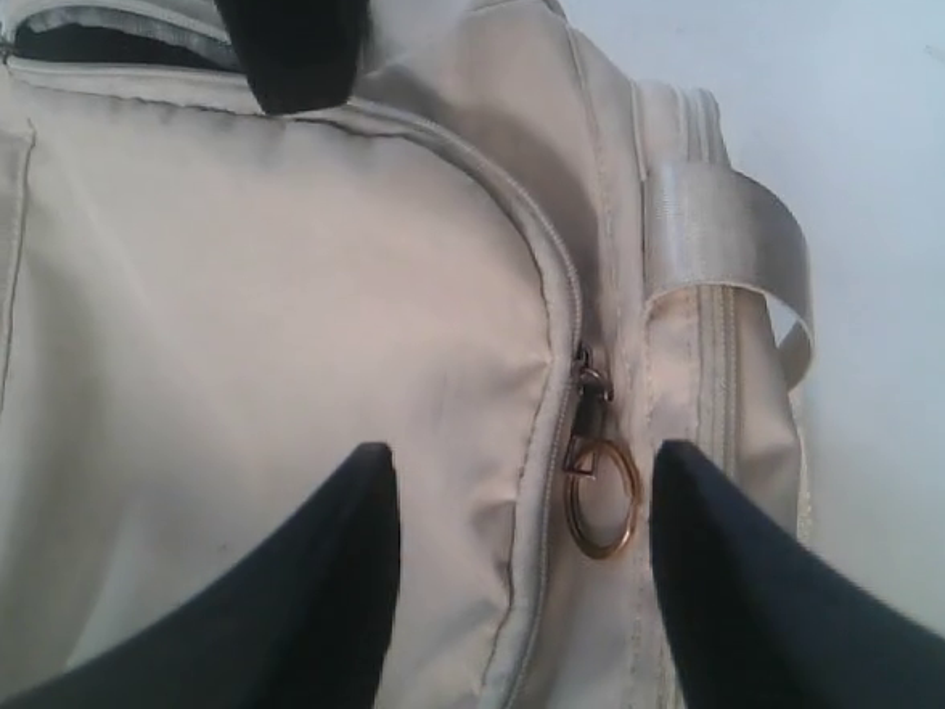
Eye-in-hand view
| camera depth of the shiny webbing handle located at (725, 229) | 20.3cm |
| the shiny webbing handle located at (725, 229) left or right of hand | right |
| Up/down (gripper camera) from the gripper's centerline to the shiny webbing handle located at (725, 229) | up |
